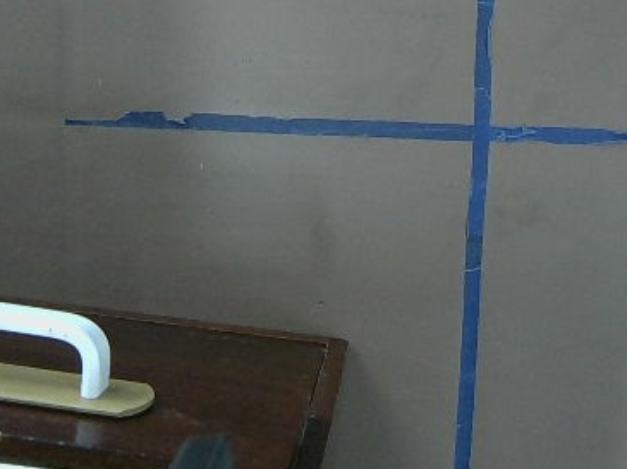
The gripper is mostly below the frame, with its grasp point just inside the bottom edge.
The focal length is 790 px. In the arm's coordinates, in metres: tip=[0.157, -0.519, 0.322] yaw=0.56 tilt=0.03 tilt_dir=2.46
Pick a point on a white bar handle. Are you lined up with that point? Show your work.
White bar handle: pixel (18, 318)
Where the gripper would land: (435, 223)
Error right in the picture ≈ -0.179 m
Error up in the picture ≈ -0.016 m
Picture right, in the arm's axes = (cos(yaw), sin(yaw)) = (cos(0.56), sin(0.56)) = (0.847, 0.531)
Picture up, in the arm's axes = (-sin(yaw), cos(yaw)) = (-0.531, 0.847)
Move = error right * picture right + error up * picture up = -0.179 * (0.847, 0.531) + (-0.016) * (-0.531, 0.847) = (-0.143, -0.109) m
Goal = tip + move = (0.157, -0.519) + (-0.143, -0.109) = (0.014, -0.628) m
Distance to move = sqrt((-0.143)^2 + (-0.109)^2) = 0.180 m
Lined up (within 0.02 m)? 0.180 >= 0.02, so no
